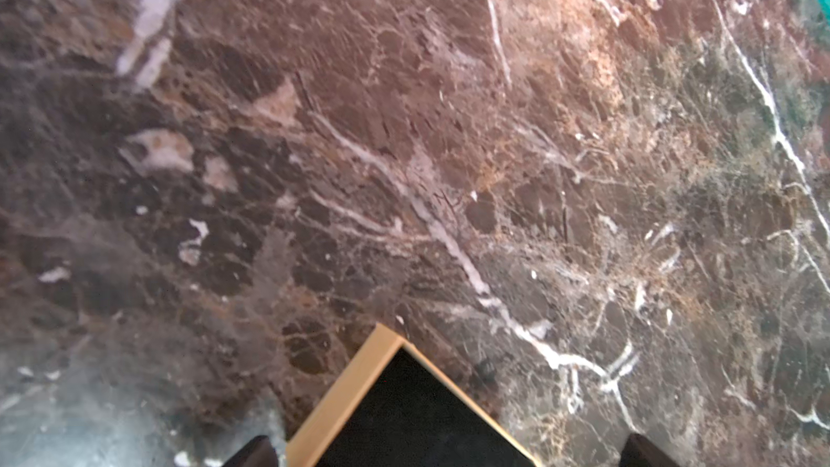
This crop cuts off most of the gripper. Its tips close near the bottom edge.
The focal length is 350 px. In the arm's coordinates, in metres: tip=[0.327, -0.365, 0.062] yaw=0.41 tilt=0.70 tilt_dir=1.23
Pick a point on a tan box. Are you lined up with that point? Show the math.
Tan box: pixel (388, 405)
Going straight down, the gripper lands at: (410, 420)
Error right in the image ≈ -0.007 m
Error up in the image ≈ 0.006 m
Image right, in the arm's axes = (cos(yaw), sin(yaw)) = (cos(0.41), sin(0.41)) = (0.917, 0.399)
Image up, in the arm's axes = (-sin(yaw), cos(yaw)) = (-0.399, 0.917)
Move = error right · image right + error up · image up = -0.007 · (0.917, 0.399) + 0.006 · (-0.399, 0.917) = (-0.009, 0.003) m
Goal = tip + move = (0.327, -0.365) + (-0.009, 0.003) = (0.318, -0.362) m
Length of the move = √((-0.009)² + 0.003²) = 0.009 m
Lined up (within 0.02 m)? 0.009 < 0.02, so yes
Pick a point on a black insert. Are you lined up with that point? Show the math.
Black insert: pixel (420, 464)
Going straight down, the gripper lands at: (410, 420)
Error right in the image ≈ 0.003 m
Error up in the image ≈ -0.013 m
Image right, in the arm's axes = (cos(yaw), sin(yaw)) = (cos(0.41), sin(0.41)) = (0.917, 0.399)
Image up, in the arm's axes = (-sin(yaw), cos(yaw)) = (-0.399, 0.917)
Move = error right · image right + error up · image up = 0.003 · (0.917, 0.399) + (-0.013) · (-0.399, 0.917) = (0.008, -0.011) m
Goal = tip + move = (0.327, -0.365) + (0.008, -0.011) = (0.335, -0.376) m
Length of the move = √(0.008² + (-0.011)²) = 0.014 m
Lined up (within 0.02 m)? 0.014 < 0.02, so yes
